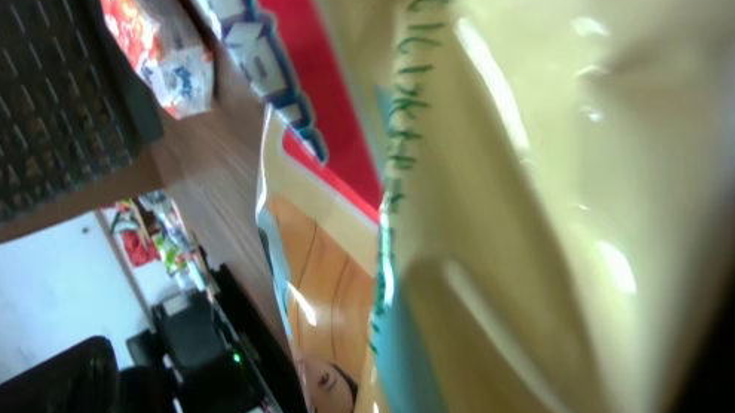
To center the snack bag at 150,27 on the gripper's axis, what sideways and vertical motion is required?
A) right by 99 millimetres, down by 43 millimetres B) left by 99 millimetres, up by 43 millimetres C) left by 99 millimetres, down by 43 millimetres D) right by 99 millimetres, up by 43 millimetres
B
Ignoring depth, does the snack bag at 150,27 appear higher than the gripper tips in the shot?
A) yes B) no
A
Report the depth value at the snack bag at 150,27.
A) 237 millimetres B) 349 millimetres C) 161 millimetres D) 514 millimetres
A
